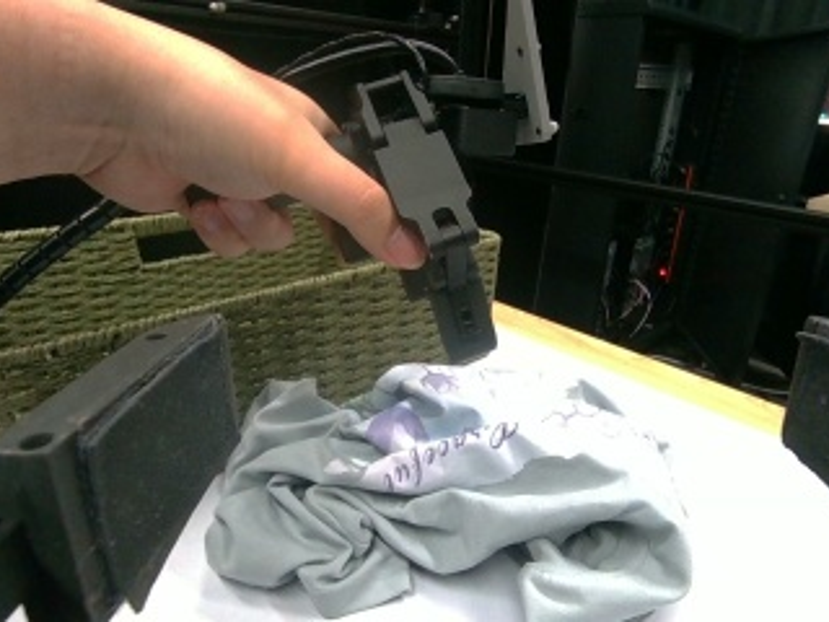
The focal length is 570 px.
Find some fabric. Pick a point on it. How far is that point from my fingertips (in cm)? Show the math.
Where the fingertips would meet: pixel (502, 343), depth ≈ 11.2 cm
Fabric: pixel (472, 462), depth ≈ 28.5 cm
Forward = object depth - fingertip depth = 28.5 - 11.2 = 17.3 cm
Right of the fingertips ≈ -0.1 cm
Down from the fingertips ≈ 7.0 cm
Total distance = √(forward² + right² + down²) = √(17.3² + (-0.1)² + 7.0²) = 18.7 cm
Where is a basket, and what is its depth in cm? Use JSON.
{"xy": [327, 325], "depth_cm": 40.0}
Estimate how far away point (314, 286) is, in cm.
38.1
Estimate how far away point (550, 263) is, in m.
1.54
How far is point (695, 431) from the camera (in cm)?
44.6
